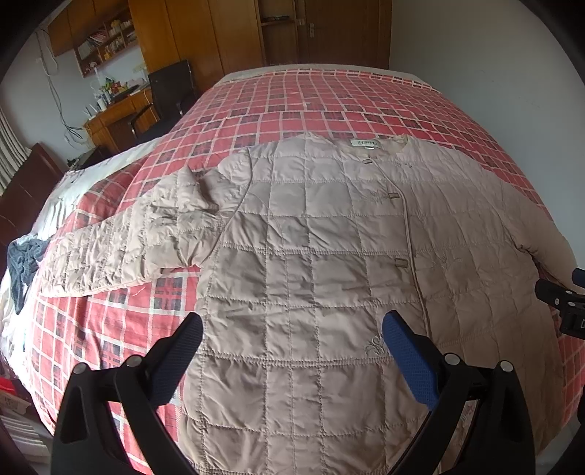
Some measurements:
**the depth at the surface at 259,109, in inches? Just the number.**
18.7

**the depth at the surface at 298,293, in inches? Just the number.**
8.2

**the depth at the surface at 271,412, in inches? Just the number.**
5.8

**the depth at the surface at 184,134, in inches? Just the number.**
17.8

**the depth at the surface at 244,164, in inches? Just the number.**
12.6

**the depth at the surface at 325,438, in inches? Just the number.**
5.2

